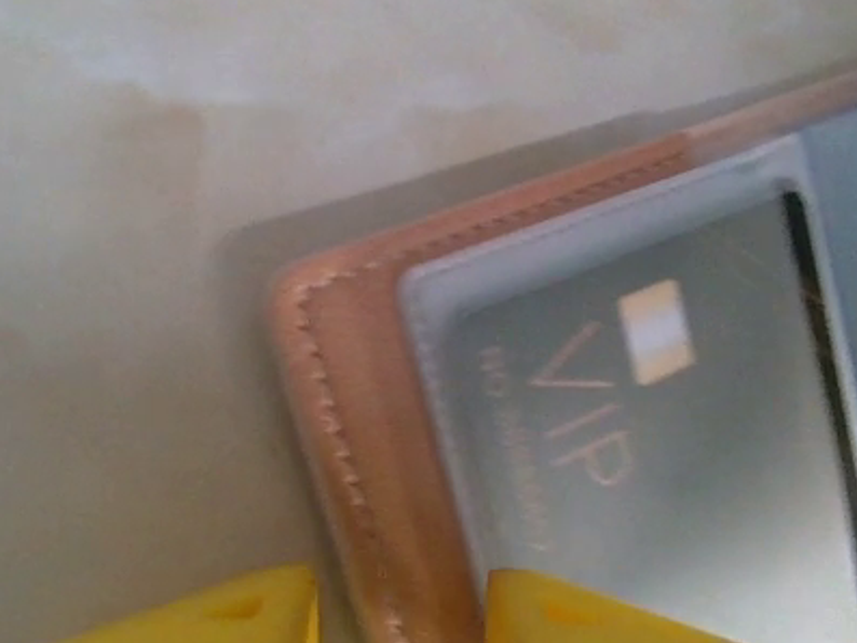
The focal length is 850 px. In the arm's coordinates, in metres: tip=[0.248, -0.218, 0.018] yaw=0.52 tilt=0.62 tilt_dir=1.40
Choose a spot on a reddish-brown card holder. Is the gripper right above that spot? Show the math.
Reddish-brown card holder: at (368, 488)
Going straight down, the gripper lands at: (399, 607)
Gap right in the image: about -0.004 m
Gap up in the image: about 0.014 m
Image right, in the arm's axes = (cos(yaw), sin(yaw)) = (cos(0.52), sin(0.52)) = (0.868, 0.497)
Image up, in the arm's axes = (-sin(yaw), cos(yaw)) = (-0.497, 0.868)
Move = gap right * image right + gap up * image up = -0.004 * (0.868, 0.497) + 0.014 * (-0.497, 0.868) = (-0.010, 0.010) m
Goal = tip + move = (0.248, -0.218) + (-0.010, 0.010) = (0.238, -0.208) m
Length of the move = sqrt((-0.010)^2 + 0.010^2) = 0.014 m
Lined up (within 0.02 m)? 0.014 < 0.02, so yes
